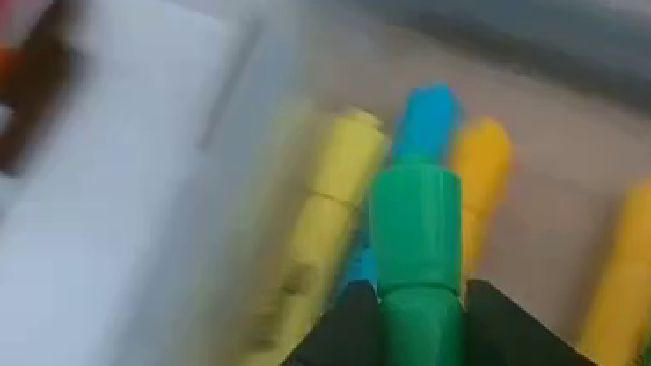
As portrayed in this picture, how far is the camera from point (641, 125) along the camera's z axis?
171 mm

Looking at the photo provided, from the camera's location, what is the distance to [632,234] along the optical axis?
0.502 feet

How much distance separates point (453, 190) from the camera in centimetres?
9.8

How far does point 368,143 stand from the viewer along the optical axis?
16.1 centimetres

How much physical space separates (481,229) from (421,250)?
7.1 cm

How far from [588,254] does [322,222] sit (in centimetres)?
8.1

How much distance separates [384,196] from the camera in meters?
0.098

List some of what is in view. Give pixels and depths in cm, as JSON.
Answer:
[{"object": "white bin", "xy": [14, 212], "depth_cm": 18.2}, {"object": "green marker", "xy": [414, 271], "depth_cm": 9.1}, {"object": "yellow markers", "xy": [319, 226], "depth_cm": 15.6}]

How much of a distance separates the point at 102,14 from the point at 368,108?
0.313 ft

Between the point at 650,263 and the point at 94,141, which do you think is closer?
the point at 650,263

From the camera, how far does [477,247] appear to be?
156mm

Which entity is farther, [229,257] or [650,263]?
[229,257]

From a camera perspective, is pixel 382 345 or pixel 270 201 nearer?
pixel 382 345

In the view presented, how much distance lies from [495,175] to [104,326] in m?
0.121

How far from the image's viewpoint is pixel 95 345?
167mm

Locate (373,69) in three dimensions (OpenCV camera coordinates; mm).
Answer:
(16, -36, 184)

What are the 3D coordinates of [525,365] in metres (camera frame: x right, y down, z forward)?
(0.025, 0.023, 0.070)

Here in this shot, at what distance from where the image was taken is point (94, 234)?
0.175 m
